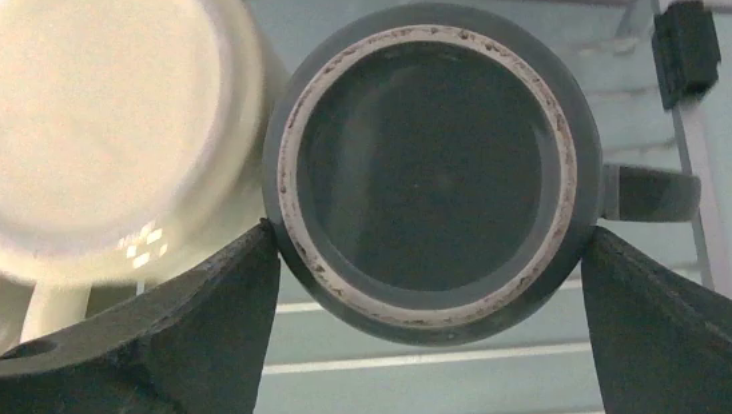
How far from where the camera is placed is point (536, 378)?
0.246 meters

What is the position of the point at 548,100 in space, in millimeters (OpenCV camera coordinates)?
(41, -24, 124)

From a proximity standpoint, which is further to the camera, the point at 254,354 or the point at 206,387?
the point at 254,354

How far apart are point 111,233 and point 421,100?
8.8cm

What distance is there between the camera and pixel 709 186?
0.186 m

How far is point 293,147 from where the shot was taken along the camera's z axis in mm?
134

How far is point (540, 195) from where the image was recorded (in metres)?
0.125

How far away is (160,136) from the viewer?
16.0 centimetres

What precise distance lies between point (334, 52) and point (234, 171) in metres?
0.050

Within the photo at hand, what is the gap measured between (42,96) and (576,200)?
0.146 meters

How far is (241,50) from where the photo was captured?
6.47 inches

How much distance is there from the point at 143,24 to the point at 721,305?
15.7 centimetres

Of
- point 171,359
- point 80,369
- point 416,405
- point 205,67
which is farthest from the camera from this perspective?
point 416,405

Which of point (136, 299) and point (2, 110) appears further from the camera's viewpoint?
point (2, 110)

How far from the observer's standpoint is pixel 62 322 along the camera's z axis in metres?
0.174

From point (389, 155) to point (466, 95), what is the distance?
2.3 cm

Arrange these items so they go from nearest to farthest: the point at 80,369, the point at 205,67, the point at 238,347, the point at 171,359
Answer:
1. the point at 80,369
2. the point at 171,359
3. the point at 238,347
4. the point at 205,67

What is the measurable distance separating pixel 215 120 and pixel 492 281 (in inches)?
3.33

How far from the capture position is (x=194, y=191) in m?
0.157

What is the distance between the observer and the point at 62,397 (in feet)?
0.221

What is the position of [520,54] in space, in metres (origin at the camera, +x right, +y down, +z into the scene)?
(0.035, -0.035, 0.126)

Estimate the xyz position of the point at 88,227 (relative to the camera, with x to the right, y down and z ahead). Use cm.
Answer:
(-7.1, 0.5, 15.9)

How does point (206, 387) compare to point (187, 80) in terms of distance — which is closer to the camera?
point (206, 387)
